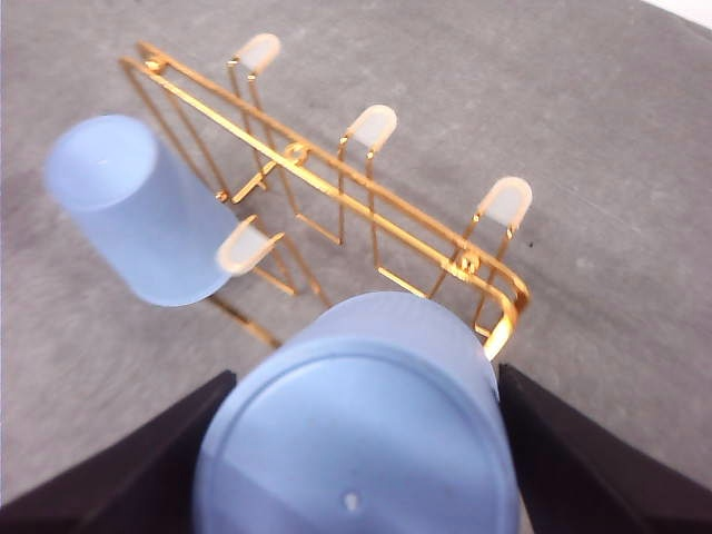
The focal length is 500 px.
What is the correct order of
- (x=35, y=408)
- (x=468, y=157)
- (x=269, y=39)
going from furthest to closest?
(x=468, y=157) → (x=35, y=408) → (x=269, y=39)

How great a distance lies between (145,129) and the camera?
255 millimetres

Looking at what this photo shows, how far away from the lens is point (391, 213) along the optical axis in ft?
1.32

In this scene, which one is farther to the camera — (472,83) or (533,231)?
(472,83)

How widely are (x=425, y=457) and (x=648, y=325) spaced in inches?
13.04

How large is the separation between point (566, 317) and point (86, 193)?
0.31 m

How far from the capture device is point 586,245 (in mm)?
383

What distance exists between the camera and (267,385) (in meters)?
0.09

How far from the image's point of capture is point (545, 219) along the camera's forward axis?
393 millimetres

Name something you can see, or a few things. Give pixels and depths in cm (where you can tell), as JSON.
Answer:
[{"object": "rack", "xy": [346, 189]}, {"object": "cup", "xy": [139, 213], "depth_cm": 25.4}]

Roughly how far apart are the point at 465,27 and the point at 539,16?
70 millimetres

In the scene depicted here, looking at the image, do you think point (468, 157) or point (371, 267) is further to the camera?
point (468, 157)

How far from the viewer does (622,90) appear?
17.25 inches

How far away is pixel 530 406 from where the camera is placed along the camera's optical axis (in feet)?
0.32

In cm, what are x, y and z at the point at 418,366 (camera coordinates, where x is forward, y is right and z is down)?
(8.6, 0.9, 1.7)

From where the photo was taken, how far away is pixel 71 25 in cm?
50.0

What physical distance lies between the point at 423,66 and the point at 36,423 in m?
0.42

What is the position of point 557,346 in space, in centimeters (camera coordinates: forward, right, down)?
(35.3, 13.4, 5.7)
